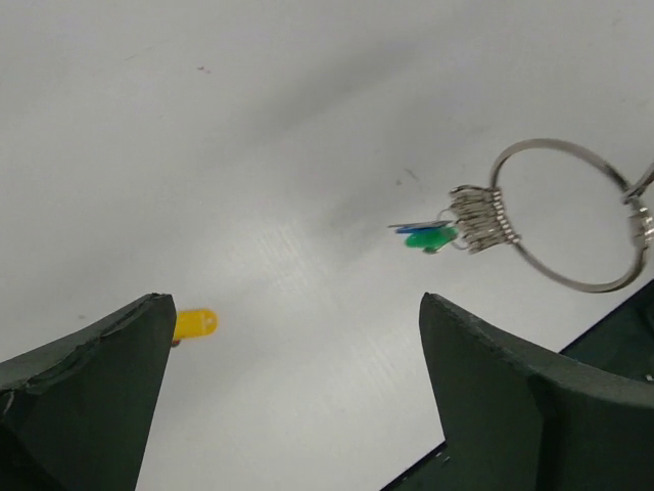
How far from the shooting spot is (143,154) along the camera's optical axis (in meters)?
0.373

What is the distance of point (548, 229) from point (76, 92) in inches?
18.40

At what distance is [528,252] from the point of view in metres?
0.462

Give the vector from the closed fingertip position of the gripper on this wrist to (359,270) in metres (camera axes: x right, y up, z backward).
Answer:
(0.040, -0.004, -0.266)

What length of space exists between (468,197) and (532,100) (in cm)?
13.2

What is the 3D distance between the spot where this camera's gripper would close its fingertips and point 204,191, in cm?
26.3

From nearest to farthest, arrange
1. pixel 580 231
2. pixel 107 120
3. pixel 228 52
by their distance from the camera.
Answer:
pixel 107 120 < pixel 228 52 < pixel 580 231

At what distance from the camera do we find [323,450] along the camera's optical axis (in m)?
0.395

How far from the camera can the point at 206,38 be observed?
394 millimetres

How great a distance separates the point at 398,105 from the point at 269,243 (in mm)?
185

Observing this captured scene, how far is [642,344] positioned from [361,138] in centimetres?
37.3

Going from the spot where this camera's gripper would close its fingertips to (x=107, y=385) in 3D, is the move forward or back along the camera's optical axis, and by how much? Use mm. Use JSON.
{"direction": "back", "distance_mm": 52}

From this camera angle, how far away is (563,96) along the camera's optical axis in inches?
19.16

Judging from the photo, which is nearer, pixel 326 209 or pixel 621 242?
pixel 326 209

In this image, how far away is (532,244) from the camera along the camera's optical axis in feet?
1.522

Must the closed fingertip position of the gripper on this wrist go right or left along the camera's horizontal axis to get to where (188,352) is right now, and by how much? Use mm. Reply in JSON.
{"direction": "left", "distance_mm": 108}

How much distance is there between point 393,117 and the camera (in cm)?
43.5

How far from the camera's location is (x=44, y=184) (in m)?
0.351

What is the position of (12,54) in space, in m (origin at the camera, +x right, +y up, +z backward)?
(-0.263, 0.159, -0.352)

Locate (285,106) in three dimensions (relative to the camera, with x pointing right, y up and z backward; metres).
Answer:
(-0.039, 0.128, -0.409)

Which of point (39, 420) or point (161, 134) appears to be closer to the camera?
point (39, 420)

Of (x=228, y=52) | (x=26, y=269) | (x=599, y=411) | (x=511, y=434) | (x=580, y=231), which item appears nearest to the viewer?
(x=599, y=411)

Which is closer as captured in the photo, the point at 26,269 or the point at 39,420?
the point at 39,420

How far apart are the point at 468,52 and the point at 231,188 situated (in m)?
0.281

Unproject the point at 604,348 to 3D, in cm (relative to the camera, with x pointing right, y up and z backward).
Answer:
(28.9, -10.7, -47.7)

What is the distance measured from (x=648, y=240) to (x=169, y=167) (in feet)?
1.661

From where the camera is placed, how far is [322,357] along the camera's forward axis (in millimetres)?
401
